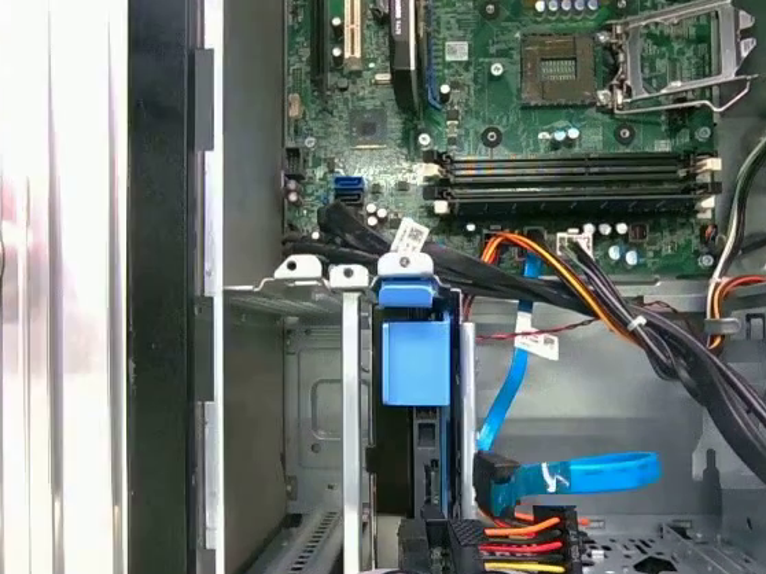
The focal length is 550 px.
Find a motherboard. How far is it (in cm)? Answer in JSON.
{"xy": [463, 117], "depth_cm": 31.4}
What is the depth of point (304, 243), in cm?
27.6
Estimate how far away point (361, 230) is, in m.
0.256
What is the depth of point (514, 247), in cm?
30.3
